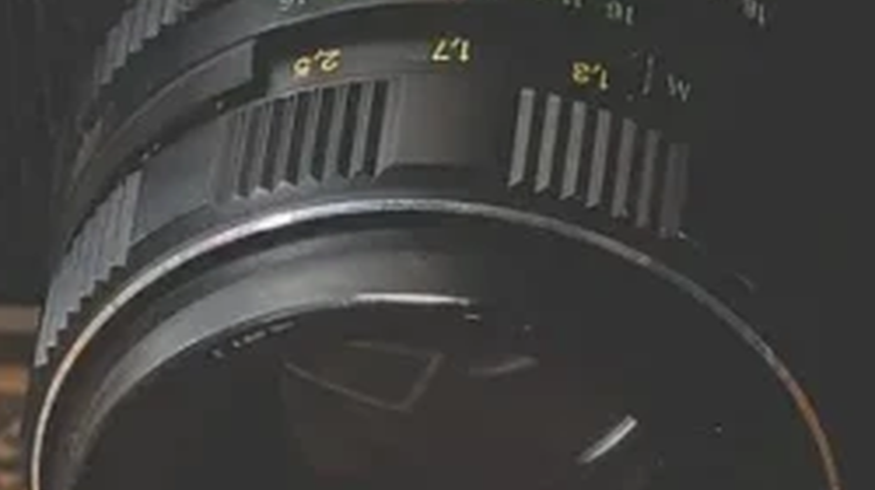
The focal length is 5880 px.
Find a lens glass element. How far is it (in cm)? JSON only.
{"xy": [453, 442], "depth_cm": 45.2}
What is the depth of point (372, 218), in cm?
39.6
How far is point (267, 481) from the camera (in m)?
0.434
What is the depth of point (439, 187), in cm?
39.5
